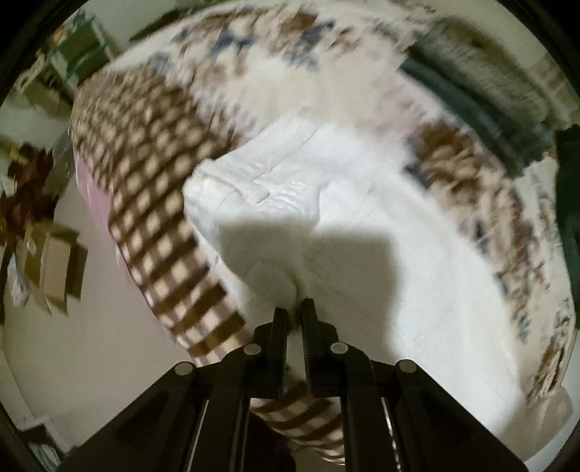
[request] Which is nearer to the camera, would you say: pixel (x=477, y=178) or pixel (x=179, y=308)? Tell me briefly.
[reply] Should be pixel (x=179, y=308).
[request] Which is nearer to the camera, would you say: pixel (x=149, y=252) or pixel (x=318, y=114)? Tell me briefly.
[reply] Should be pixel (x=149, y=252).
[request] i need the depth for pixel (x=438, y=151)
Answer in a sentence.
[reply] I'd say 9.9in.
